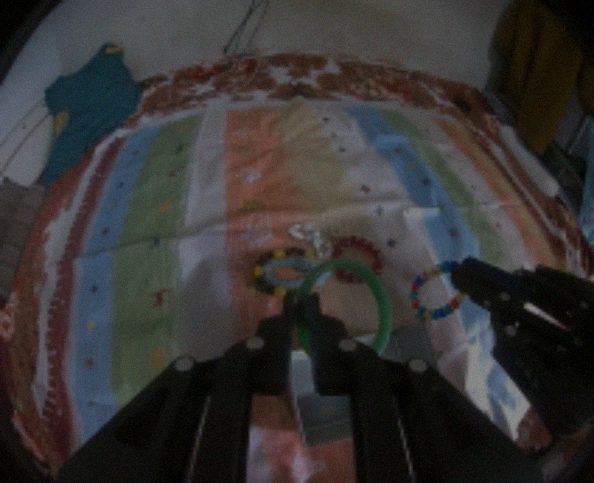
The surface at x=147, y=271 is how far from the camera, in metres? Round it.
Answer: Roughly 0.26 m from the viewpoint.
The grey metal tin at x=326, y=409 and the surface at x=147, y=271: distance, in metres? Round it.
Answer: About 0.28 m, straight-line.
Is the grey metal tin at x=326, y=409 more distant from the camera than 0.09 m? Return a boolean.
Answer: True
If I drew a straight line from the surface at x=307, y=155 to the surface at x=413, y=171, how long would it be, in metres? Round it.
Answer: My estimate is 0.22 m.
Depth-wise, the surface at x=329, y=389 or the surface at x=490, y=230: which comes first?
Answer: The surface at x=329, y=389 is closer.
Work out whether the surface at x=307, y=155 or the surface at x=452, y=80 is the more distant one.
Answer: The surface at x=452, y=80, it's more distant.
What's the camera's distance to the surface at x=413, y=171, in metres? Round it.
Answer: Roughly 0.41 m.
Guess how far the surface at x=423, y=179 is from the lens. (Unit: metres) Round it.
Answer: I'd estimate 0.40 m.
